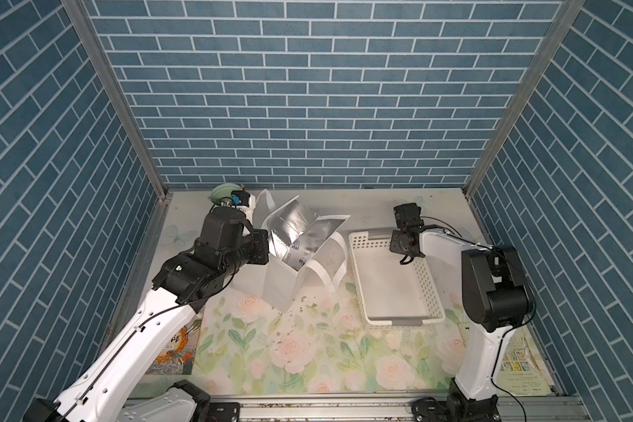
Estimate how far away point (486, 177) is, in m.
1.19
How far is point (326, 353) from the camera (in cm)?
85.4
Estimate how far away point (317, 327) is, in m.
0.90
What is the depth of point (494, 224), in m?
1.14
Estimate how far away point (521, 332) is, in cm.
88.7
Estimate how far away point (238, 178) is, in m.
1.23
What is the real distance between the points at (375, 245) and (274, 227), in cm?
33.0
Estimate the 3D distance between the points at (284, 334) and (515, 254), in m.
0.59
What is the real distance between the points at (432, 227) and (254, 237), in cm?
43.4
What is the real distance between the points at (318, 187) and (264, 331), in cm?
59.7
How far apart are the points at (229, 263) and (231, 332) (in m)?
0.42
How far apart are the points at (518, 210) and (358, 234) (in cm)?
50.2
